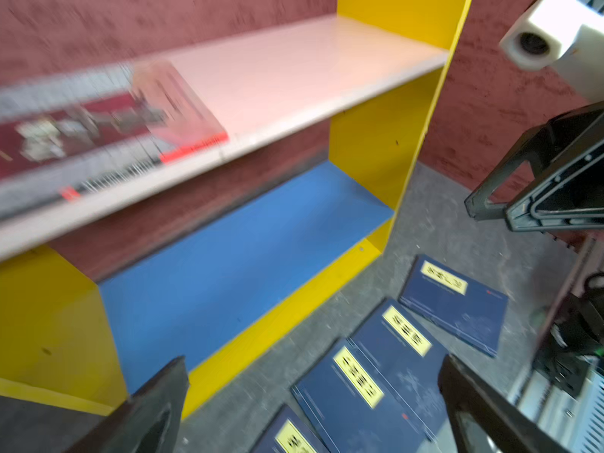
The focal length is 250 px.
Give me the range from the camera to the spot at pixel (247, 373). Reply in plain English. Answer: The image puts the spot at pixel (247, 373) at a depth of 46.6 cm.
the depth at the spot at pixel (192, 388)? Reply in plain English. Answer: The spot at pixel (192, 388) lies at roughly 44.5 cm from the camera.
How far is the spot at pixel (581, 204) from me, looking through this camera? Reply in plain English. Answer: The image puts the spot at pixel (581, 204) at a depth of 15.1 cm.
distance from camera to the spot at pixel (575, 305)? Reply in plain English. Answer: The distance from the camera to the spot at pixel (575, 305) comes out to 41.2 cm.
